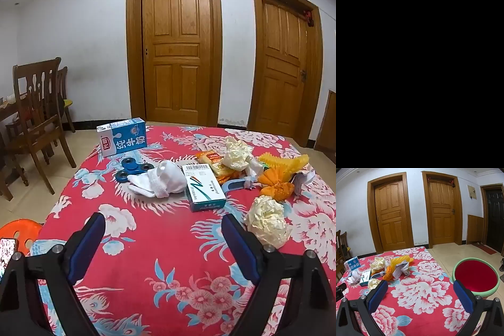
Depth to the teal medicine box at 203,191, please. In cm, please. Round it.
23 cm
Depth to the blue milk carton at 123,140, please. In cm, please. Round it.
35 cm
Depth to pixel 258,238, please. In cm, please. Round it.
16 cm
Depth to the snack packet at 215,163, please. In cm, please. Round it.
29 cm
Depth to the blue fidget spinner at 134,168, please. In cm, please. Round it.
29 cm
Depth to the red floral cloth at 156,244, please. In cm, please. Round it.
18 cm
